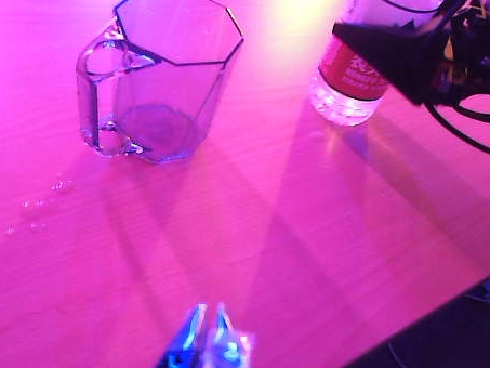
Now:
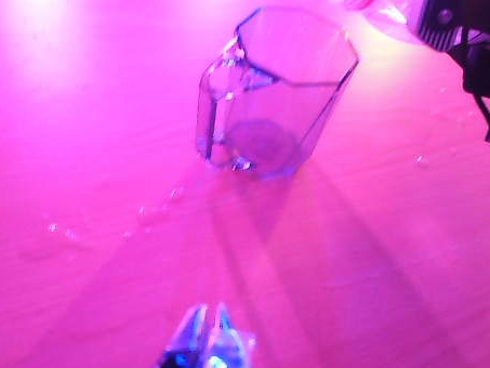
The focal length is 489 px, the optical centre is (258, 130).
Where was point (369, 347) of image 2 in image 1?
[268, 316]
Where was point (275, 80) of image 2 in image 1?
[158, 61]
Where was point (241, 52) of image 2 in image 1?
[120, 33]
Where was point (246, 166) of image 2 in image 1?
[138, 150]
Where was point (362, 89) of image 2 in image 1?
[258, 68]
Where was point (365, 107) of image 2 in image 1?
[261, 86]
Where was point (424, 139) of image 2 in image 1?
[318, 113]
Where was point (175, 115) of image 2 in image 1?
[62, 103]
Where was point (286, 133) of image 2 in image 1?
[176, 114]
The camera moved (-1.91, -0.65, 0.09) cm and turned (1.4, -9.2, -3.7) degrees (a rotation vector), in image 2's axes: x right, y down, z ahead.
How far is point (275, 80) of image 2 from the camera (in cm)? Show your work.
In image 1: (158, 61)
Lens distortion: small
Without the rotation = (158, 61) rotated by (-1.4, 9.2, 3.7) degrees = (242, 71)
Disparity in x = 242 − 275 = -33 px
Pixels from centre = 242 − 258 = -16 px
Depth = (focal length × move right − pixels from centre × move ahead) ÷ disparity = (489 × (-1.91) − (-16) × 0.09) ÷ (-33) = (-933.99 − (-1.44)) ÷ (-33) = -932.55 ÷ (-33) = 28.3 cm
